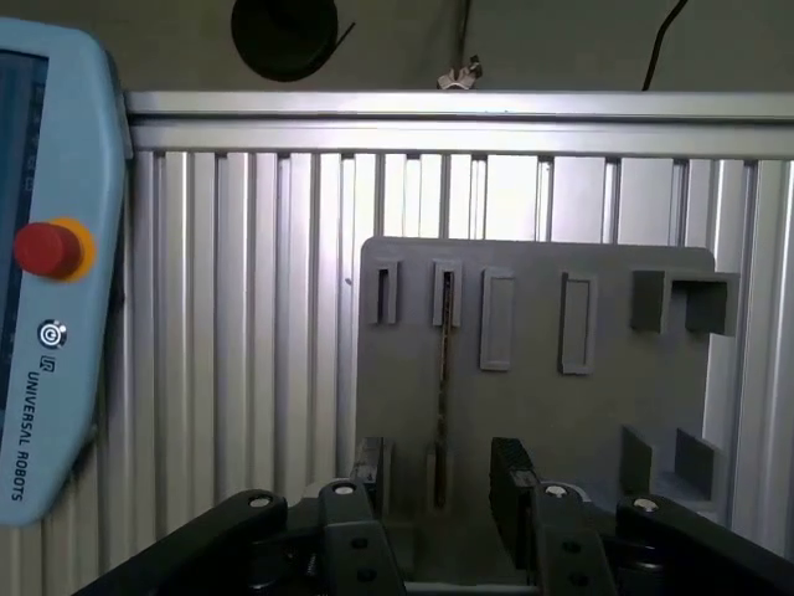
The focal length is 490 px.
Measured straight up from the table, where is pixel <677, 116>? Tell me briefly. Relative to the table, the height of pixel <677, 116> is 0.000 m.
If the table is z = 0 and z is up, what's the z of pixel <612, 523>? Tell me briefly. Relative to the table, the height of pixel <612, 523> is 0.188 m.
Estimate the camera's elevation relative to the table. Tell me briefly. The lens's height over the table is 0.300 m.
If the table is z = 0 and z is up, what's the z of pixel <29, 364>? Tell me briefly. Relative to the table, the height of pixel <29, 364> is 0.034 m.
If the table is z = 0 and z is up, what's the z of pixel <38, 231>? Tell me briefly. Relative to the table, the height of pixel <38, 231> is 0.052 m.
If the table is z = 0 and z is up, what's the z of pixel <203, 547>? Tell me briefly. Relative to the table, the height of pixel <203, 547> is 0.217 m.
